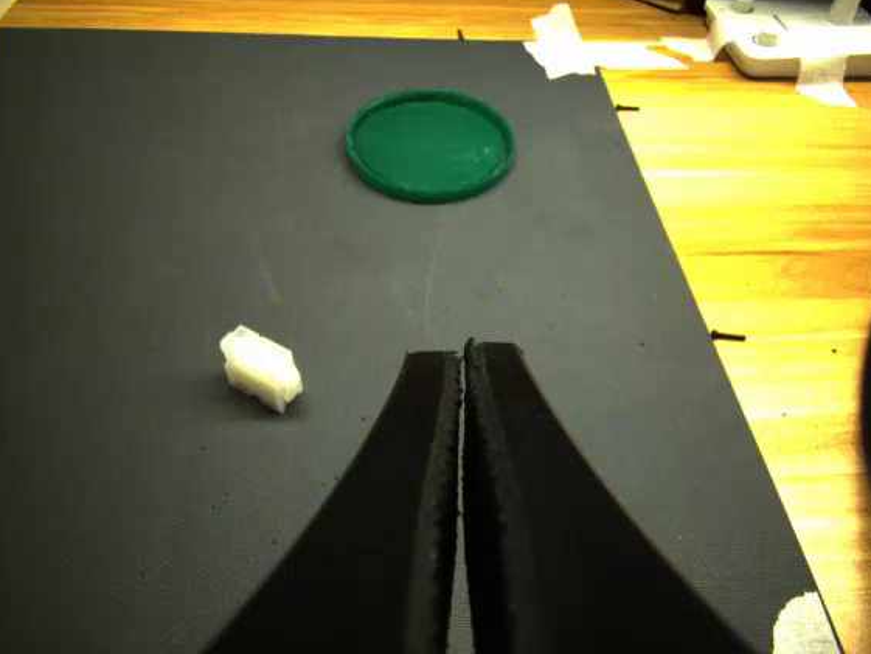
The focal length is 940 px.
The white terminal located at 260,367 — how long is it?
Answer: ~33 mm.
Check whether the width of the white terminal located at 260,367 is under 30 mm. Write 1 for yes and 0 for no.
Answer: 1
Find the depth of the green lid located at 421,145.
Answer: ~440 mm.
